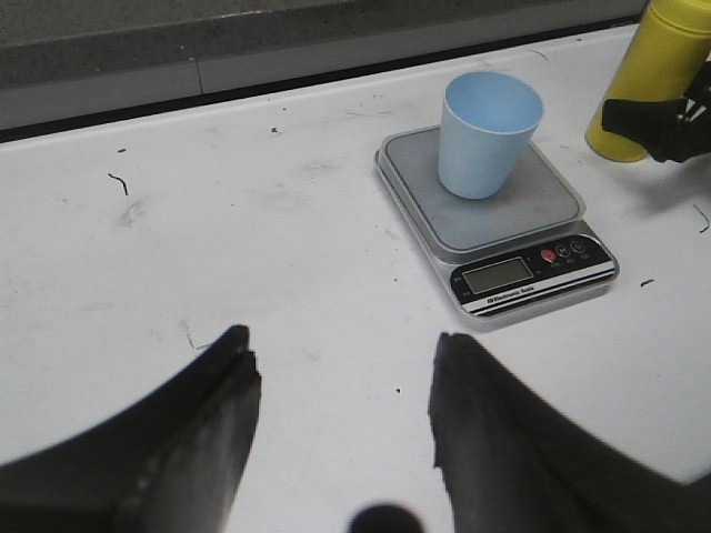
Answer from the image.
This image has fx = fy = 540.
- depth margin the point at (536,323) over the point at (287,431) (cm): 6
- sensor-to-point at (638,138) distance (cm): 46
- the point at (188,140) z-depth (cm): 54
- estimated depth of the point at (83,46) (cm): 48
- measured depth of the point at (128,373) (cm): 39
- the point at (607,300) z distance from camera (cm): 45
- estimated 3D distance, the point at (536,323) to the point at (83,46) (cm): 45
